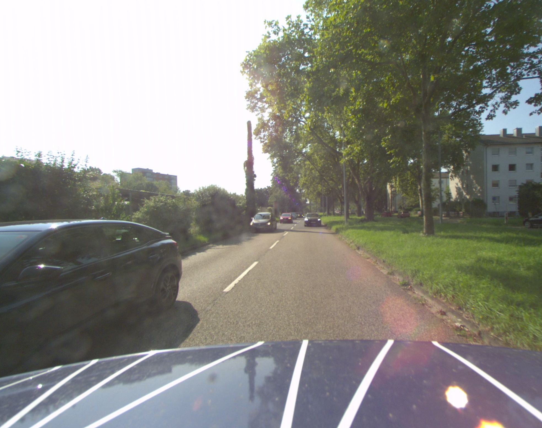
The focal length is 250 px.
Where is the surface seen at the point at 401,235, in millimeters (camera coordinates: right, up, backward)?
(5646, -940, -10102)

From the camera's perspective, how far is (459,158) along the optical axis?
34799 millimetres

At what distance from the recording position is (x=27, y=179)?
20.8ft

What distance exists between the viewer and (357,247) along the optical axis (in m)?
9.31

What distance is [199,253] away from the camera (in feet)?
37.4

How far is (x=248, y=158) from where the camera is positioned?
2698cm

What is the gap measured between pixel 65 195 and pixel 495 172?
53887mm

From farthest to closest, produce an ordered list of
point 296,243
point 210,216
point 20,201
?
point 210,216 → point 296,243 → point 20,201

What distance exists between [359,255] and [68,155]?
8827 mm

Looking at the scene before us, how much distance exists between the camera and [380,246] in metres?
7.85

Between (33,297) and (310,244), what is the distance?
384 inches

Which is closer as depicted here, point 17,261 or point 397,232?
point 17,261

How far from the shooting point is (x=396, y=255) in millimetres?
6071

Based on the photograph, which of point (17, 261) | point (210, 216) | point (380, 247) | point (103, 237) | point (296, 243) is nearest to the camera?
point (17, 261)

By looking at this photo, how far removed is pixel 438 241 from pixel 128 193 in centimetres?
1763

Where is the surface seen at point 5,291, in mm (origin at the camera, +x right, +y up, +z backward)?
(-2161, -642, -2433)

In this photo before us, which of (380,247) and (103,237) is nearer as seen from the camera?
(103,237)

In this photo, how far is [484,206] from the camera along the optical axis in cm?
3628

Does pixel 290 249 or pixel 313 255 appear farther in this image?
pixel 290 249

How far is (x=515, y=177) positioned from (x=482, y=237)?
4542 centimetres

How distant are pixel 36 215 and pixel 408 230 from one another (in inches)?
519

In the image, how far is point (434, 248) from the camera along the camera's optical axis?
6680 millimetres

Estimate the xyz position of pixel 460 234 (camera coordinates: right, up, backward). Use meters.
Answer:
(7.82, -0.86, -9.32)
